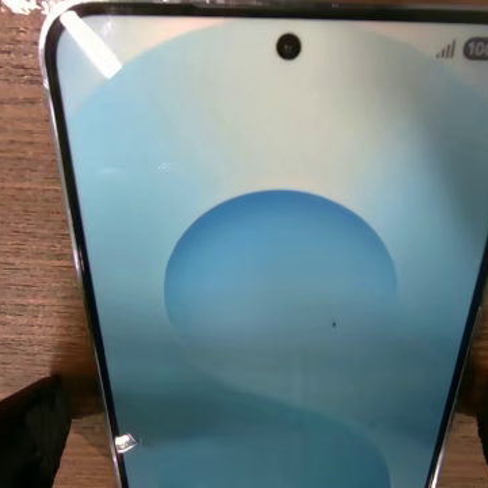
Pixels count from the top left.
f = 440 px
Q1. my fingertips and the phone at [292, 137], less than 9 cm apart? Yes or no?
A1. yes

